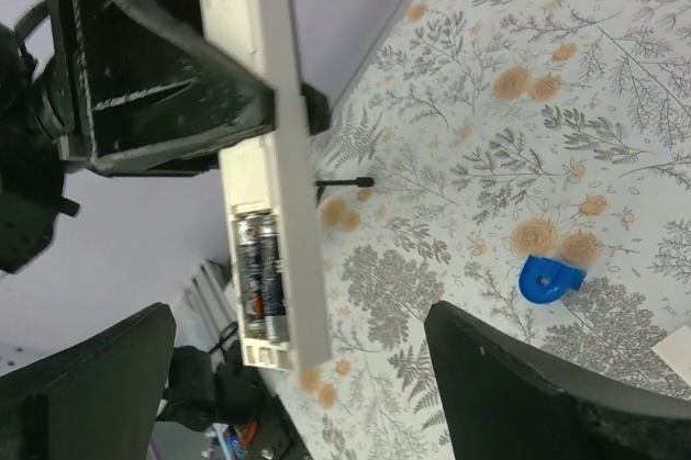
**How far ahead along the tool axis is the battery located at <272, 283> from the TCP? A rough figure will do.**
Something like 2 centimetres.

